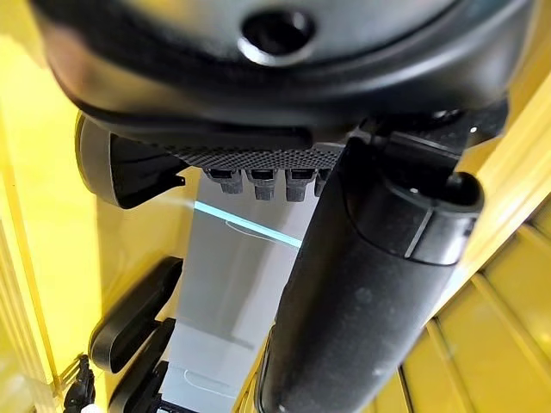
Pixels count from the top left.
Measured in 3D, the distance from pixel (x=24, y=133) to pixel (x=114, y=284) is 12.1 inches.
In this image, the depth of pixel (x=293, y=323) is roughly 3.5 inches.
The straight-line distance between pixel (x=360, y=349) and pixel (x=46, y=220) is 14.2 inches.
Pixel (x=293, y=323) lies at a distance from pixel (x=79, y=245) of about 15.2 inches.
Looking through the camera, pixel (x=114, y=284) is about 18.1 inches away.
